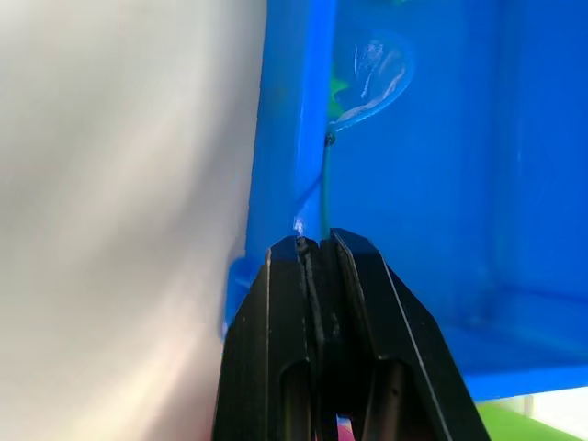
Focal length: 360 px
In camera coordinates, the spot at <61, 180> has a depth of 13.3 cm.
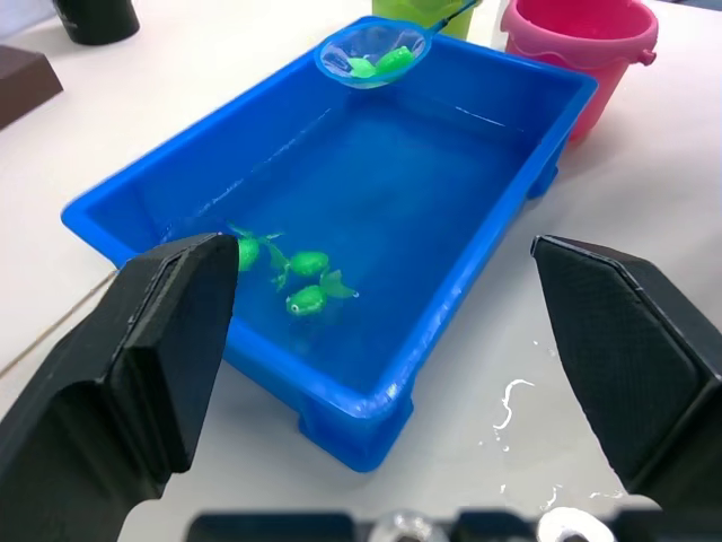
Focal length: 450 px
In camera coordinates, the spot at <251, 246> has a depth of 25.2 cm.
